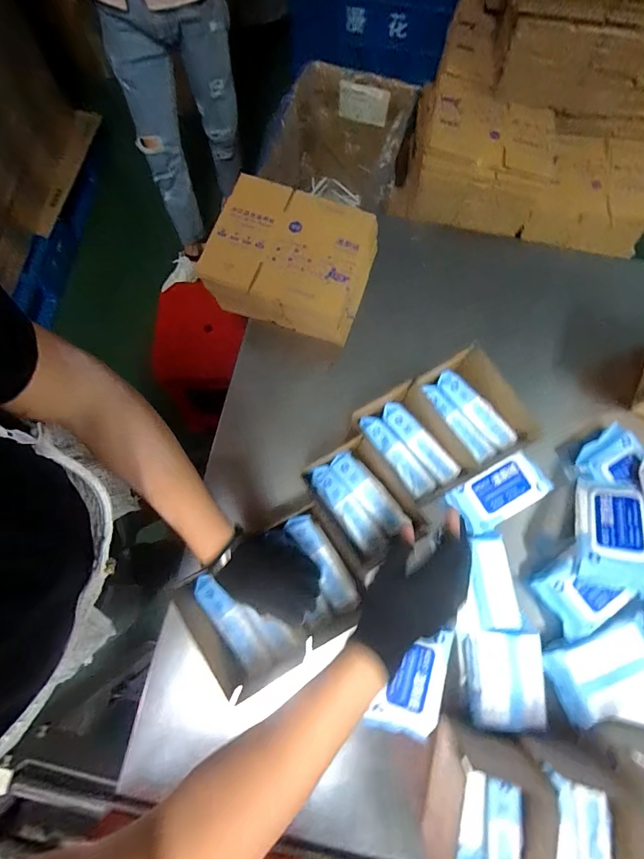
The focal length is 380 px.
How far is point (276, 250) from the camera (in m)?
0.621
